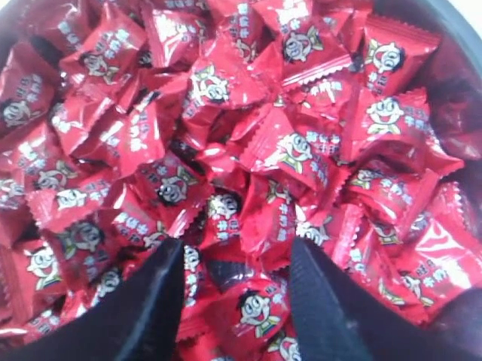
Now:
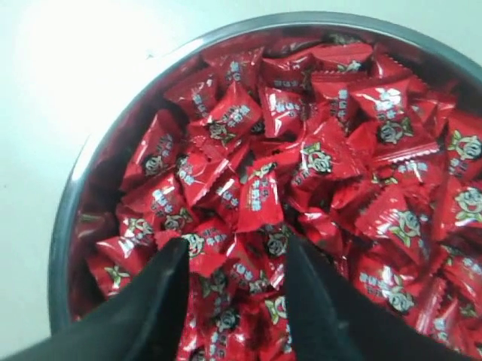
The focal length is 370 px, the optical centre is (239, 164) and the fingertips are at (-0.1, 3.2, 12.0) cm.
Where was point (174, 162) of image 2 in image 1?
[47, 109]
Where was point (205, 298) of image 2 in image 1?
[70, 259]
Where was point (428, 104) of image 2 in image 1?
[343, 14]
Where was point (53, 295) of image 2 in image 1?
out of view
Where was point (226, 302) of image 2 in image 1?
[103, 261]
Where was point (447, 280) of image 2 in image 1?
[366, 206]
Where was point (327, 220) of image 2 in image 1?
[225, 155]
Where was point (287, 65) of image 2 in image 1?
out of view
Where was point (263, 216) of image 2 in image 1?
[143, 155]
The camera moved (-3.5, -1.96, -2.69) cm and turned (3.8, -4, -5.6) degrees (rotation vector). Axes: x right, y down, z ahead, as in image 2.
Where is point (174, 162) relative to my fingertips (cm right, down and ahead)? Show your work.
Match in image 1: (47, 109)
Lens distortion: small
Without the rotation = (47, 109) rotated by (-3.8, 4, 5.6) degrees = (85, 119)
Shift in x = 85 - 174 = -89 px
Pixels from centre = 85 - 239 = -154 px
Depth = (focal length * move right - pixels from centre * move ahead) / shift = (370 * (-3.5) - (-154) * (-2.69)) / (-89) = (-1295 - 414.26) / (-89) = -1709.26 / (-89) = 19.2 cm
Right of the camera = (x - centre x) * depth / focal length = (174 - 239) * 19.2 / 370 = -3.4 cm
Down from the camera = (y - centre y) * depth / focal length = (162 - 164) * 19.2 / 370 = -0.1 cm
From the fingertips = (right, down, depth) - fingertips = (-3.4, -0.1, 19.2) - (-0.1, 3.2, 12.0) = (-3.3, -3.3, 7.2) cm
Between the fingers? no
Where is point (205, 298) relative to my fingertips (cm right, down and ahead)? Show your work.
Match in image 1: (70, 259)
Lens distortion: small
Without the rotation = (70, 259) rotated by (-3.8, 4, 5.6) degrees = (88, 267)
Shift in x = 88 - 205 = -117 px
Pixels from centre = 88 - 239 = -151 px
Depth = (focal length * move right - pixels from centre * move ahead) / shift = (370 * (-3.5) - (-151) * (-2.69)) / (-117) = (-1295 - 406.19) / (-117) = -1701.19 / (-117) = 14.5 cm
Right of the camera = (x - centre x) * depth / focal length = (205 - 239) * 14.5 / 370 = -1.3 cm
Down from the camera = (y - centre y) * depth / focal length = (298 - 164) * 14.5 / 370 = 5.3 cm
From the fingertips = (right, down, depth) - fingertips = (-1.3, 5.3, 14.5) - (-0.1, 3.2, 12.0) = (-1.2, 2.1, 2.5) cm
Between the fingers? no
